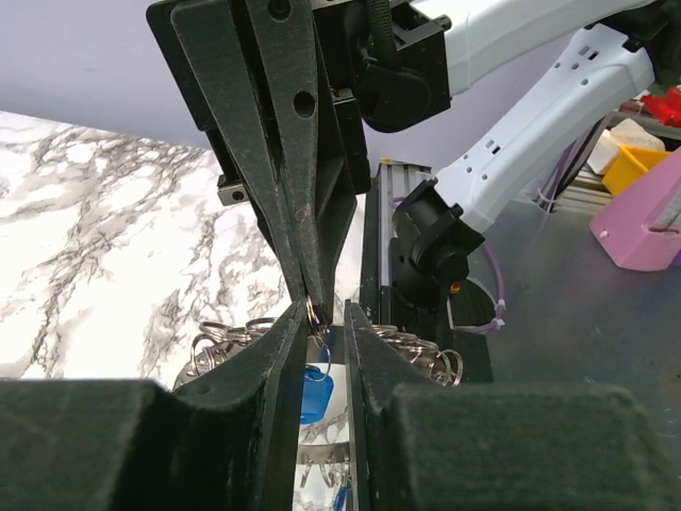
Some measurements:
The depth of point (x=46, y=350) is 39.1 cm.
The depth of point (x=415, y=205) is 42.7 cm.
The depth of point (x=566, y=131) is 35.7 cm.
